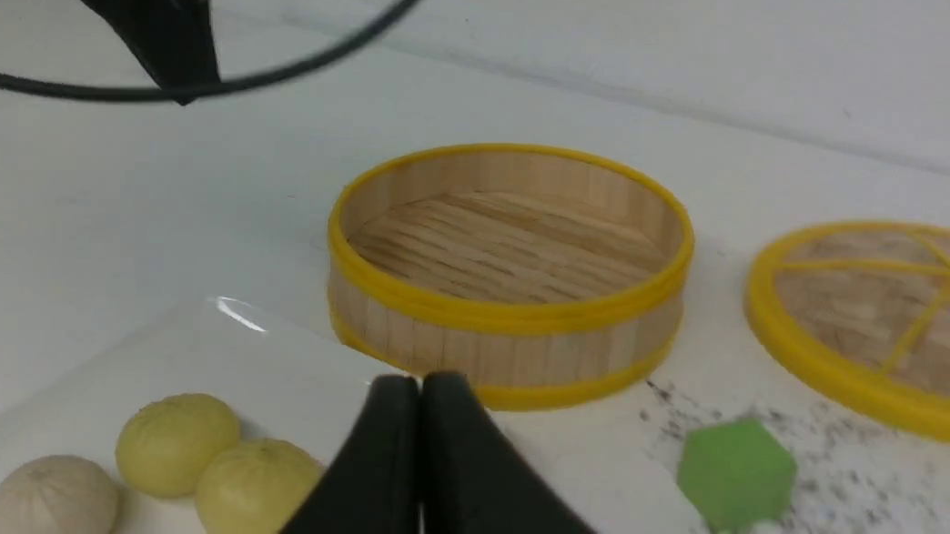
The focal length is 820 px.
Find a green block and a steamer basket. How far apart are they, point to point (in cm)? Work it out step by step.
Green block: pixel (737, 467), depth ≈ 35.8 cm
Steamer basket: pixel (510, 246), depth ≈ 54.8 cm
Difference across the image ≈ 11.3 cm
Depth difference = 54.8 - 35.8 = 19.0 cm
Total distance = √(difference across the image² + depth difference²) = √(11.3² + 19.0²) = 22.1 cm
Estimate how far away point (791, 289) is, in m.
0.511
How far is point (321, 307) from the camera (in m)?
0.532
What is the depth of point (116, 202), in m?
0.674
